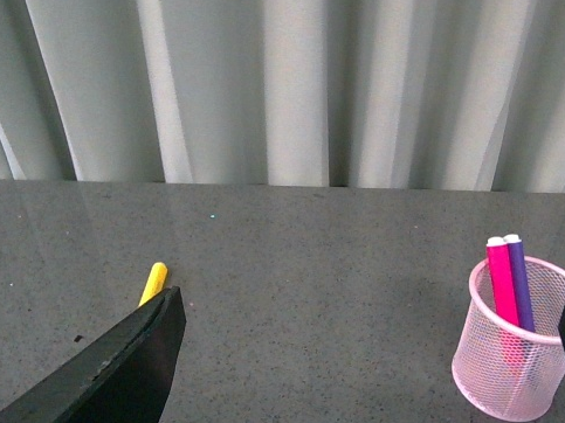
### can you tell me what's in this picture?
a mesh cup holding two pens stands on a flat surface in front of a pale curtain, with a yellow pen lying partly behind a black gripper finger.

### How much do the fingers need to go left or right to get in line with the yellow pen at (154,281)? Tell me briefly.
Should be 0.176m left.

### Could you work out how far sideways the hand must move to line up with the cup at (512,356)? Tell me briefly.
Probably 0.122m right.

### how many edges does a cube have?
twelve edges

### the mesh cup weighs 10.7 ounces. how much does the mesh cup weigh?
the mesh cup weighs 10.7 ounces.

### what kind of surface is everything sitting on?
it's all on a dark grey, speckled flat surface.

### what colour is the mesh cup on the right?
the mesh cup is pink.

